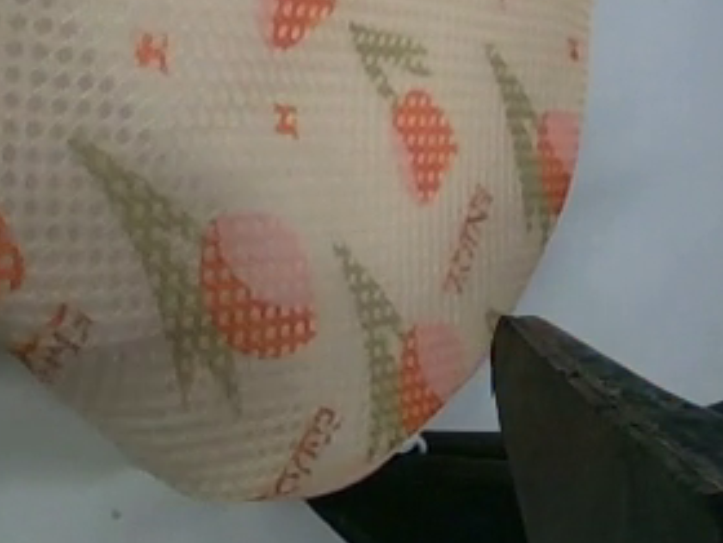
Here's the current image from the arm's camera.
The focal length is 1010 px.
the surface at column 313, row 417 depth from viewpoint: 18.2 cm.
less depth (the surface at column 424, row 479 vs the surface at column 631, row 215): The surface at column 424, row 479.
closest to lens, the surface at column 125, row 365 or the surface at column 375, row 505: The surface at column 125, row 365.
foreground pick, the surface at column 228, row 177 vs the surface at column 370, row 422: The surface at column 228, row 177.
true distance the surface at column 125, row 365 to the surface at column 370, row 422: 5.9 cm.
